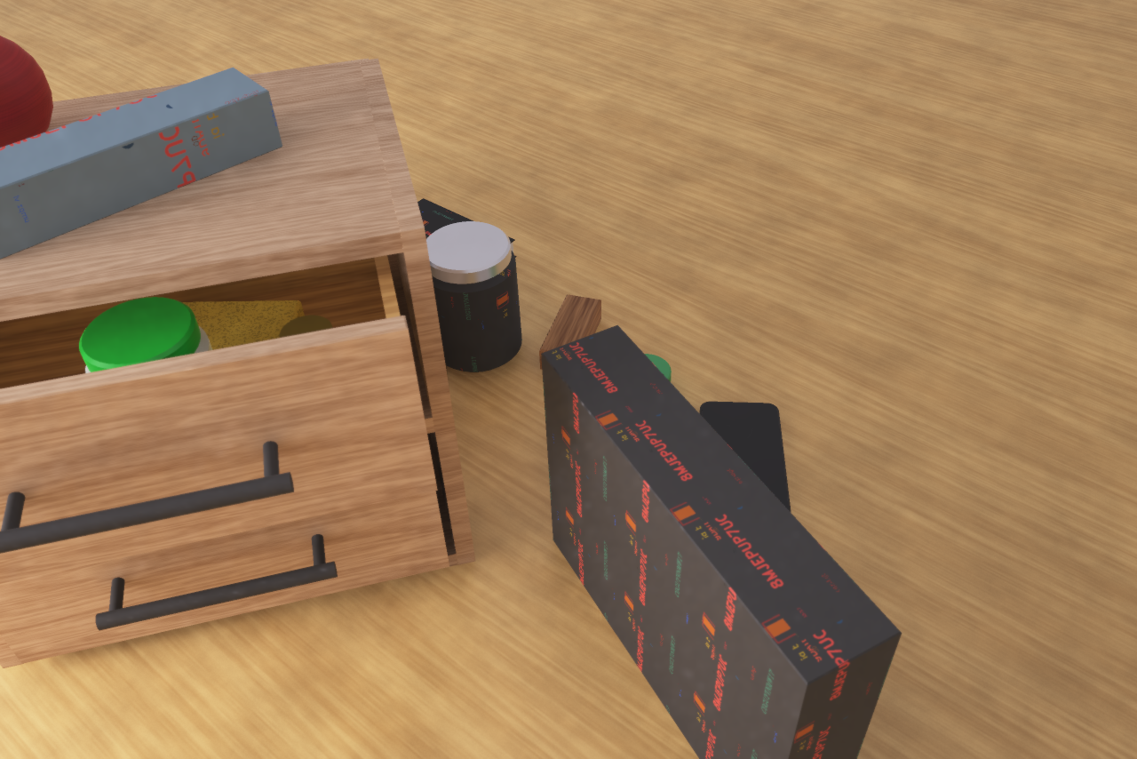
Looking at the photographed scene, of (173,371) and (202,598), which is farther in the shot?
(202,598)

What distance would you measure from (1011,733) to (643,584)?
0.264 metres

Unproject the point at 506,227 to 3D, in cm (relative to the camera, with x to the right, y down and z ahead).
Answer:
(-6.8, -16.9, 108.7)

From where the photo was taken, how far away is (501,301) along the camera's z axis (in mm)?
863

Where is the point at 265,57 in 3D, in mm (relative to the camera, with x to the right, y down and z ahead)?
(-442, -469, 1430)

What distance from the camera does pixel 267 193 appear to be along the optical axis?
0.579m

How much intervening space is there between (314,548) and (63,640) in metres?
0.188

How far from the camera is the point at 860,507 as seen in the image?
780 millimetres

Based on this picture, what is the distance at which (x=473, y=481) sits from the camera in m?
0.813

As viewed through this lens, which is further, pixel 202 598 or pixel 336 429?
pixel 202 598

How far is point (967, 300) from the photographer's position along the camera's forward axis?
96.8 cm

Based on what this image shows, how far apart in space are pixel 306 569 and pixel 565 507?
183mm

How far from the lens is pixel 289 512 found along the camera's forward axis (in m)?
0.574

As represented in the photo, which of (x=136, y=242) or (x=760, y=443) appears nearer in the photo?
(x=136, y=242)

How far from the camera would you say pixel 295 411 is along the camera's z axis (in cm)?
52.6

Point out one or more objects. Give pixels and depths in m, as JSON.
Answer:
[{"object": "jar", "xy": [475, 295], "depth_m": 0.844}]

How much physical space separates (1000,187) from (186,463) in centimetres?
94.8

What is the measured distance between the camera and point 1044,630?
693 mm
